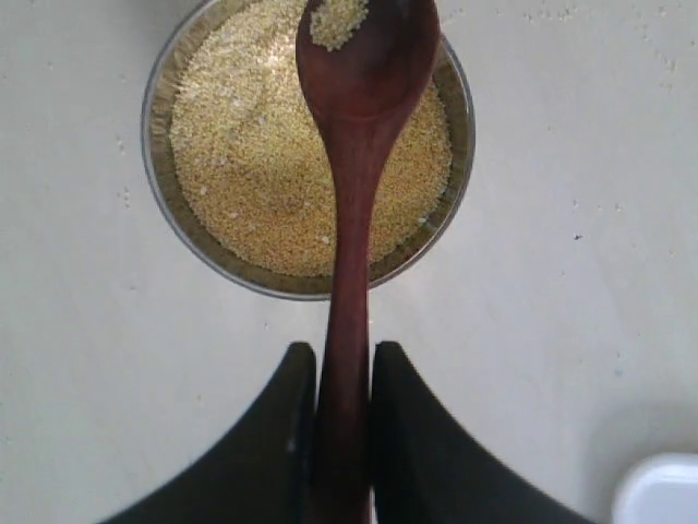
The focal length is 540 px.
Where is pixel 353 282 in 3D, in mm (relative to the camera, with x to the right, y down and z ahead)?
(1, 9, 107)

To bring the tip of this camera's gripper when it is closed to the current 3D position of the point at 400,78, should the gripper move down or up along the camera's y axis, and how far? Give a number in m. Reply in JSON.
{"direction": "up", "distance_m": 0.069}

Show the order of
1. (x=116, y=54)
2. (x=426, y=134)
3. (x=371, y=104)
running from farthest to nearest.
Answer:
(x=116, y=54) → (x=426, y=134) → (x=371, y=104)

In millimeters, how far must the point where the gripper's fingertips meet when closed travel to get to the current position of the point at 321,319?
169

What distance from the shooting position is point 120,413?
0.930 feet

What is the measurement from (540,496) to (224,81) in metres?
0.215

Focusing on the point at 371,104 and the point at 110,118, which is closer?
the point at 371,104

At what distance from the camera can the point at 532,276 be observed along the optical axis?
29.3cm

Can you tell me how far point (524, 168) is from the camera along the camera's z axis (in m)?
0.293

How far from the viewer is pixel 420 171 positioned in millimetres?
245

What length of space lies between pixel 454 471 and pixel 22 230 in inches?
10.99

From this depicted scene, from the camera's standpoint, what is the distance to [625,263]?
0.295 m

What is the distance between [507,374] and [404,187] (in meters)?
0.124

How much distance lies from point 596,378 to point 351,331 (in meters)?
0.240

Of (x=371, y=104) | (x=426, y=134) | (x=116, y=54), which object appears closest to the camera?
(x=371, y=104)

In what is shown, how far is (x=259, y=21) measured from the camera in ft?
0.772

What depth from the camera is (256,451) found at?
76 millimetres

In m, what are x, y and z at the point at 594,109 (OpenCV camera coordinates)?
(0.134, -0.070, 0.294)

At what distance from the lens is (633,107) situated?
0.966 feet

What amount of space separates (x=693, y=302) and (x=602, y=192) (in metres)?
0.078

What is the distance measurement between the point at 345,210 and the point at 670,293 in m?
0.255

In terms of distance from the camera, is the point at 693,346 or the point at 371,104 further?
the point at 693,346

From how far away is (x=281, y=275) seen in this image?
0.807 feet

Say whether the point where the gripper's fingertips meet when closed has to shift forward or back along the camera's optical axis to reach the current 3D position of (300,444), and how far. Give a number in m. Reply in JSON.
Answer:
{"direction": "back", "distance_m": 0.039}

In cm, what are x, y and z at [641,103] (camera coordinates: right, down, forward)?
(16.0, -7.4, 29.5)

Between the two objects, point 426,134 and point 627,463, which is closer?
point 426,134

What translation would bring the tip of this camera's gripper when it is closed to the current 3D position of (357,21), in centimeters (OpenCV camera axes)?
(0.3, -8.2, 0.5)
